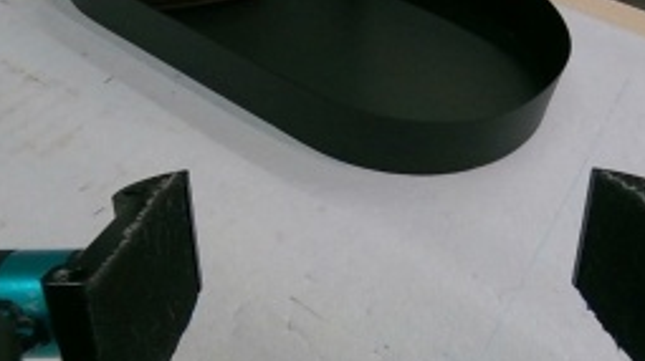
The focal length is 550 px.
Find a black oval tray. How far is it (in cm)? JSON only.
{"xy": [393, 51], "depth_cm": 29.2}
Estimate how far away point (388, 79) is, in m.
0.277
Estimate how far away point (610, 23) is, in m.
0.357
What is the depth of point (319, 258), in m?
0.205
